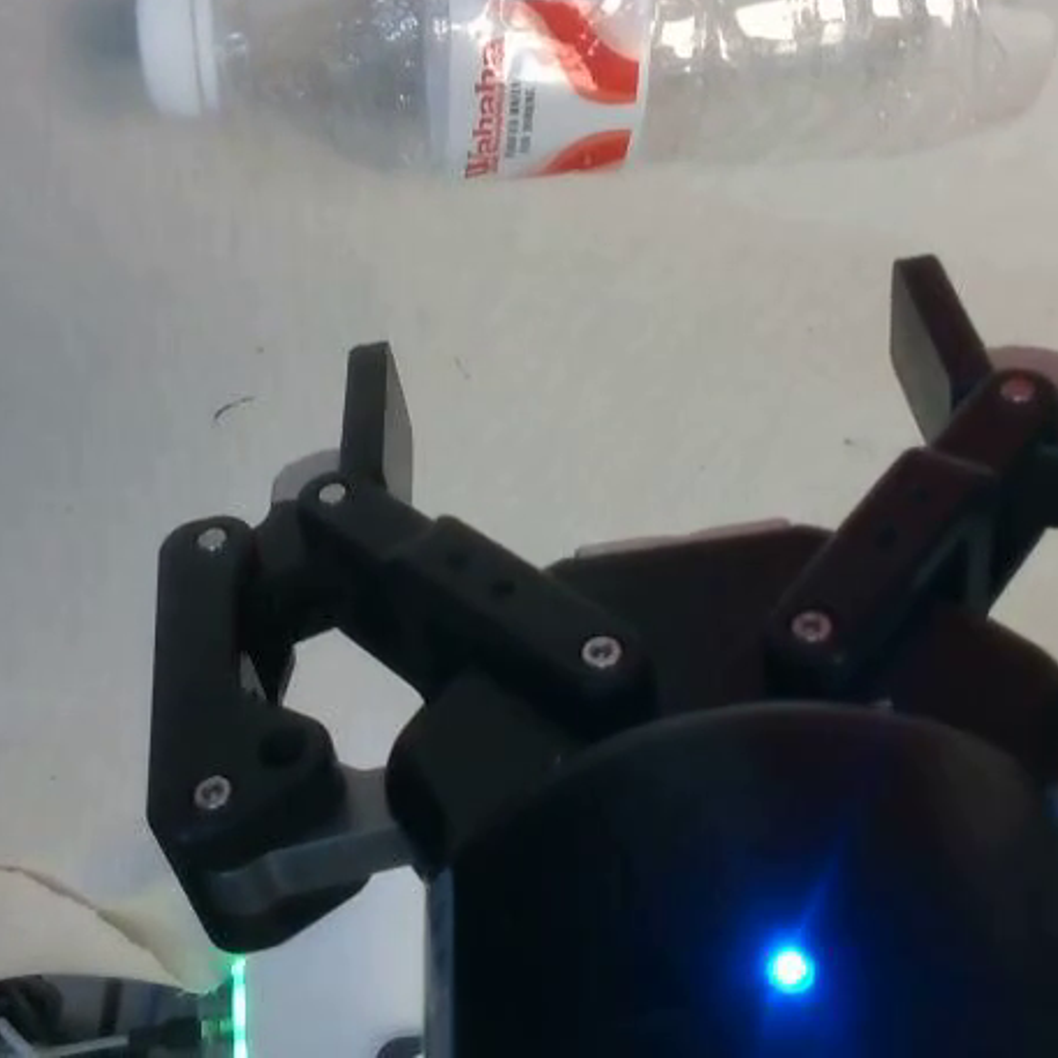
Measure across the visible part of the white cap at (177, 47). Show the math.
Real size ≈ 1.9 cm
Endpoints: (137, 52), (215, 44)
Apparent size = √((215 - 137)² + (52 - 44)²) = 78 px
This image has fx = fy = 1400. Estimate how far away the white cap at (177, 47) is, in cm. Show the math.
Depth = focal length · real size / apparent size = 1400 · 1.9 / 78 = 34.1 cm
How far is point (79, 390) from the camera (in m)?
0.458
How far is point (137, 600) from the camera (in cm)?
53.0
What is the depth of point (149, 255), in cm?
42.8
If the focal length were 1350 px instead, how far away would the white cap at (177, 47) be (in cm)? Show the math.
Depth = focal length · real size / apparent size = 1350 · 1.9 / 78 = 32.9 cm
